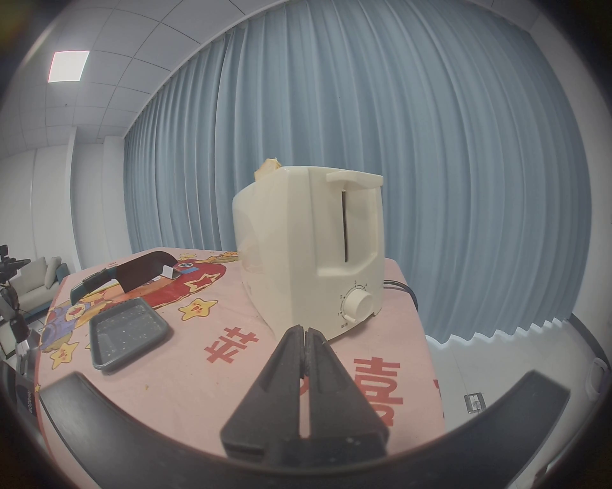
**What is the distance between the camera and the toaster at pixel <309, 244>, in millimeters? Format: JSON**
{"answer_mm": 121}

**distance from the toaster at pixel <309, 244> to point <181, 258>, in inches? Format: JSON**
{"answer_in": 23.4}

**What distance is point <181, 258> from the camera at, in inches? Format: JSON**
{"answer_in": 20.0}

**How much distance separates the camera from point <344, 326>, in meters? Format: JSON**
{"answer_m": 0.146}

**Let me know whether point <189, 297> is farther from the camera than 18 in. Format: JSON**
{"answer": false}

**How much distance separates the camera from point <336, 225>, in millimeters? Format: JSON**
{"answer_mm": 136}

